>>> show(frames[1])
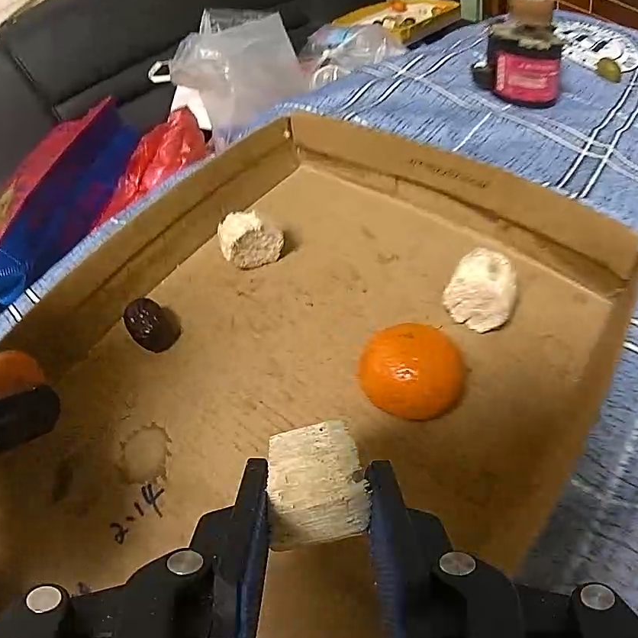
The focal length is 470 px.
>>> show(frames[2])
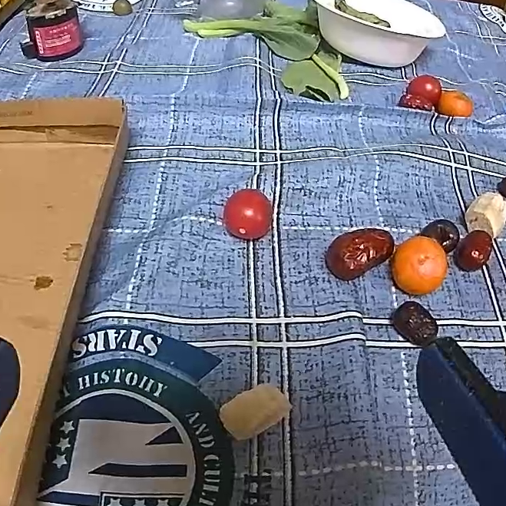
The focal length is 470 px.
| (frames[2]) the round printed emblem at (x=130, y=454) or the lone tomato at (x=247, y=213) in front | The round printed emblem. |
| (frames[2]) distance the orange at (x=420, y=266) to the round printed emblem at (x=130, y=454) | 18 cm. |
